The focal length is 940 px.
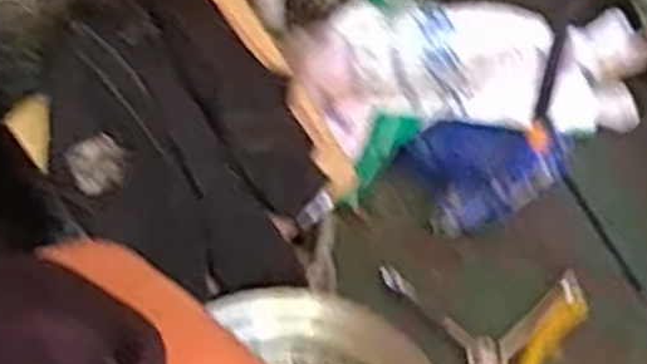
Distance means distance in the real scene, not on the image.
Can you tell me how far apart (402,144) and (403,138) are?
0.017m

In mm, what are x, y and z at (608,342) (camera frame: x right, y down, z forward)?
(500, 280, 1680)

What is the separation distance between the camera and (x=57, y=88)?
138.8cm

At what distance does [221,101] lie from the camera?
1408 millimetres

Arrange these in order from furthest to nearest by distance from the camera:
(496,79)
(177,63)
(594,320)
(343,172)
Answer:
(496,79), (594,320), (343,172), (177,63)

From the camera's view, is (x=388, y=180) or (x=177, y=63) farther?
(x=388, y=180)

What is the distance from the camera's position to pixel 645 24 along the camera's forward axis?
197.2 centimetres

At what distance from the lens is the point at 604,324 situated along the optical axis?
1698 millimetres

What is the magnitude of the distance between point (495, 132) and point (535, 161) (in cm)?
9.3

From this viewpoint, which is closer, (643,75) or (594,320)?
(594,320)

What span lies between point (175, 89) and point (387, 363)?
0.501m

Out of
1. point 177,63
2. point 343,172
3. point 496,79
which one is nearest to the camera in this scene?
point 177,63

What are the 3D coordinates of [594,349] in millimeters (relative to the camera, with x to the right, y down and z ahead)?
(474, 292, 1676)

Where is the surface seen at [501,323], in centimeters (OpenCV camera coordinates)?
(33.4, 26.3, 178.9)

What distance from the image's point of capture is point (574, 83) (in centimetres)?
193.3

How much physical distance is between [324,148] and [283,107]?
10.1cm

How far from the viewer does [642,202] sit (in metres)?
1.841

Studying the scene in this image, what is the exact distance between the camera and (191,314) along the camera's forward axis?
14.68 inches

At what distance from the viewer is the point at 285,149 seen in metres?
1.468

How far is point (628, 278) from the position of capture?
173.8 centimetres

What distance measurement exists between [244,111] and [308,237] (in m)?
0.260

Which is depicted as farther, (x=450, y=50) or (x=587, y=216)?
(x=450, y=50)
